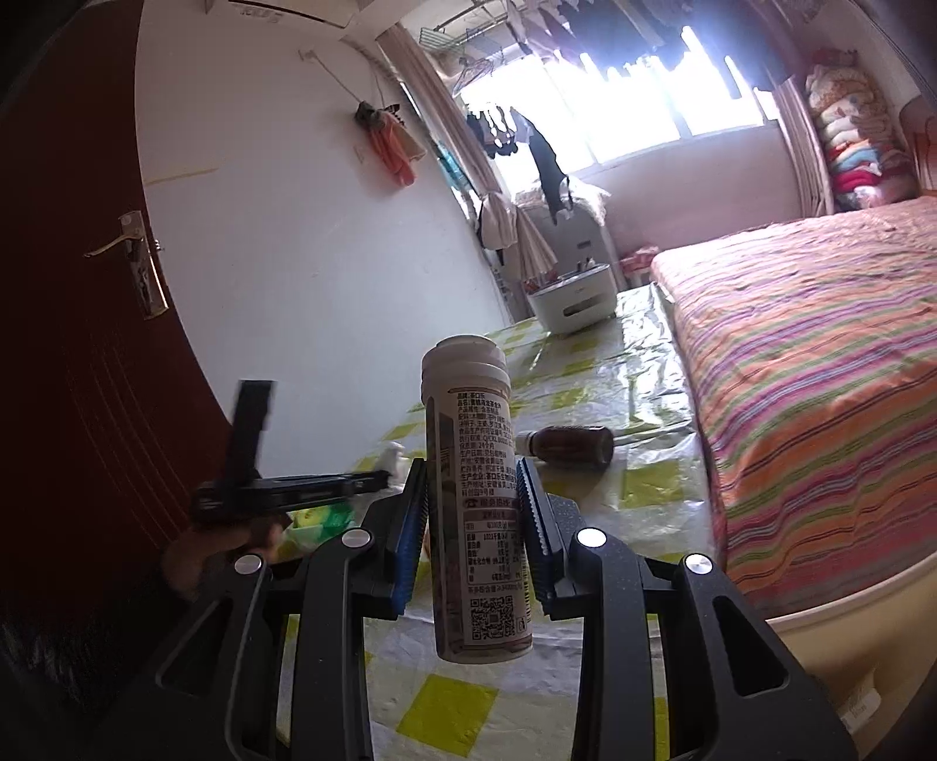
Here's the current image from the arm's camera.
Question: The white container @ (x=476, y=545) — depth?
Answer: about 0.090 m

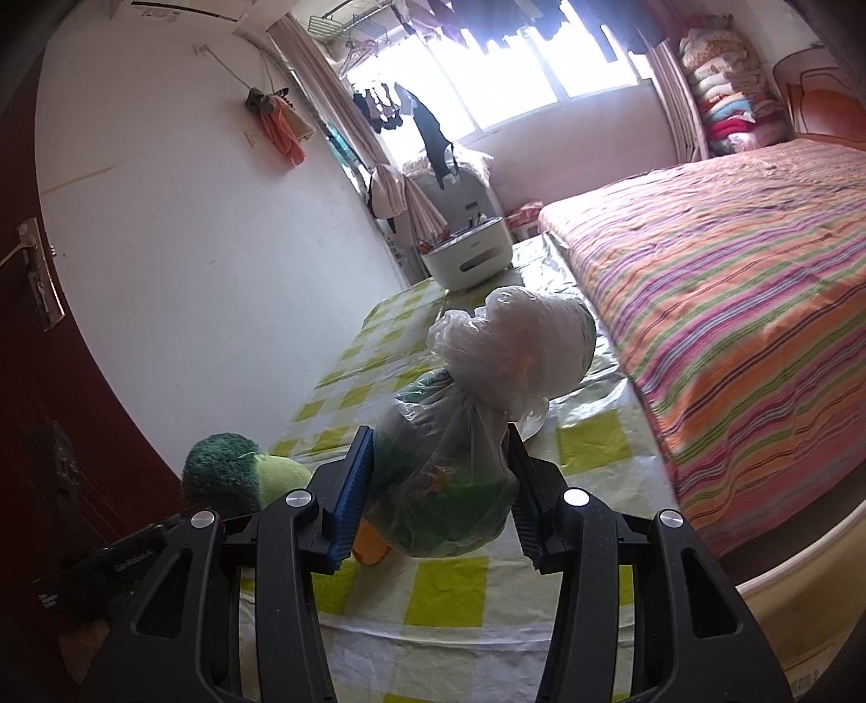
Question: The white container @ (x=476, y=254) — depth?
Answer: about 0.718 m

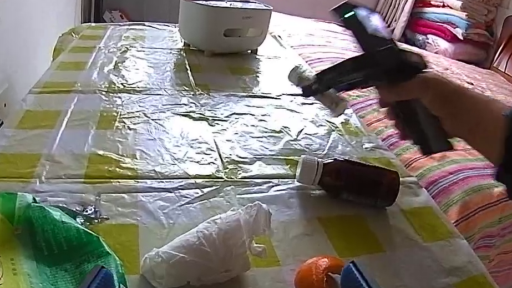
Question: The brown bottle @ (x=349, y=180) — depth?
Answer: about 0.342 m

